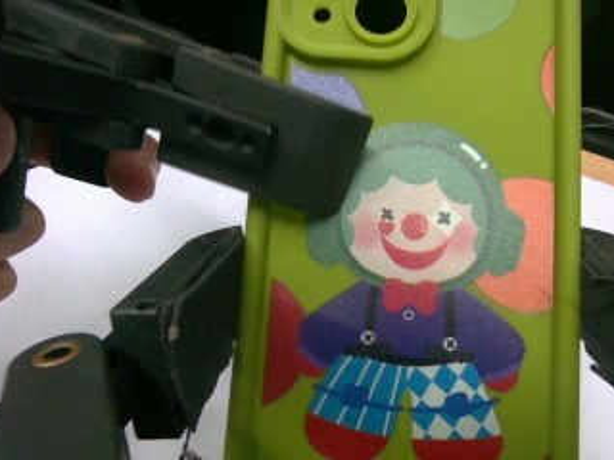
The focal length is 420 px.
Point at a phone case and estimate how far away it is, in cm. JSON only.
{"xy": [405, 349], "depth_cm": 8.0}
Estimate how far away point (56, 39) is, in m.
0.063
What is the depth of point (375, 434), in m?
0.078
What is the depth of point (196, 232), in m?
0.324
